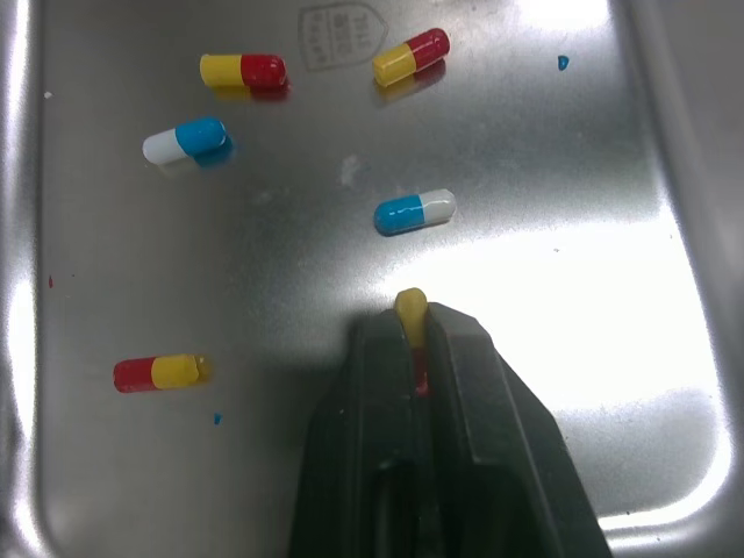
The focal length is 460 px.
**Question:** The blue-white capsule at (433, 208): how long? Roughly is fine. Use a full sentence.
**Answer:** The overall length of the blue-white capsule at (433, 208) works out to 2 centimetres.

**Question:** Give the true size of the red-yellow capsule at (427, 47) along its longest axis. Roughly is fine. Use a full sentence.
**Answer:** In real life, the red-yellow capsule at (427, 47) is about 2 centimetres long.

